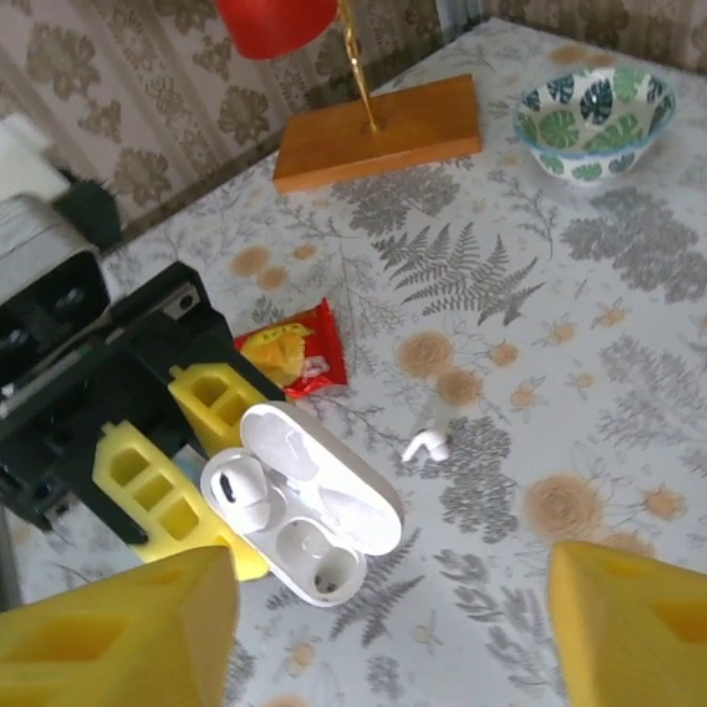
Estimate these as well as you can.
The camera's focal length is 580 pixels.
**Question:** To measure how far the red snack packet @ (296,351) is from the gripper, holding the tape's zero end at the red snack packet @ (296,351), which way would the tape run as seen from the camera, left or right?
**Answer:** right

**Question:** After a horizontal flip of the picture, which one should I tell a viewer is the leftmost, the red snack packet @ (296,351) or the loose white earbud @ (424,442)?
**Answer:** the loose white earbud

